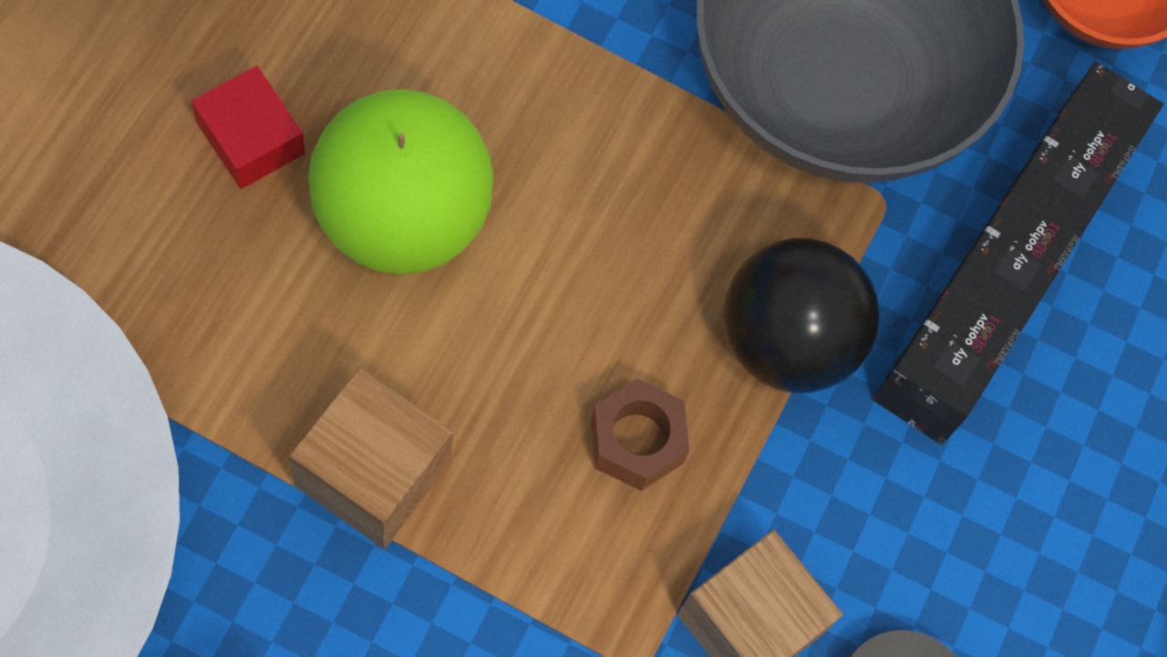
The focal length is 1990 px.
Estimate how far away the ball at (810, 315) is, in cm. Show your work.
Physical size ≈ 6.5 cm
Endpoints: (723, 315), (878, 315)
Apparent size = 878 − 723 = 155 px
Distance from the camera = focal length × physical size / apparent size = 1990 × 6.5 / 155 = 83.5 cm
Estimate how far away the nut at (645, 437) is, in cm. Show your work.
Physical size ≈ 4.3 cm
Endpoints: (593, 412), (685, 457)
Apparent size = √((685 − 593)² + (457 − 412)²) = 102 px
Distance from the camera = focal length × physical size / apparent size = 1990 × 4.3 / 102 = 83.9 cm
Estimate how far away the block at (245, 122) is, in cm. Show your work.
Physical size ≈ 4.4 cm
Endpoints: (221, 85), (276, 169)
Apparent size = √((276 − 221)² + (169 − 85)²) = 100 px
Distance from the camera = focal length × physical size / apparent size = 1990 × 4.4 / 100 = 87.6 cm
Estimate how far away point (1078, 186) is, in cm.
87.8
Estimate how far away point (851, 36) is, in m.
0.937
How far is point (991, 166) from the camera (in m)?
0.927
